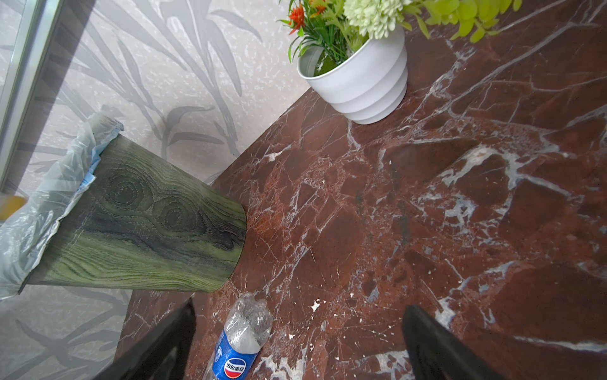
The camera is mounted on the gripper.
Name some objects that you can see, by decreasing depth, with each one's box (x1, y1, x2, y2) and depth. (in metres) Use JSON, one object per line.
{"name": "green wood-grain trash bin", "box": [27, 135, 246, 292], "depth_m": 0.289}
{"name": "plastic Pepsi bottle", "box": [203, 293, 273, 380], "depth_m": 0.271}
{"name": "white flower pot", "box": [297, 26, 408, 124], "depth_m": 0.254}
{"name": "artificial flower plant", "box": [280, 0, 522, 72], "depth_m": 0.224}

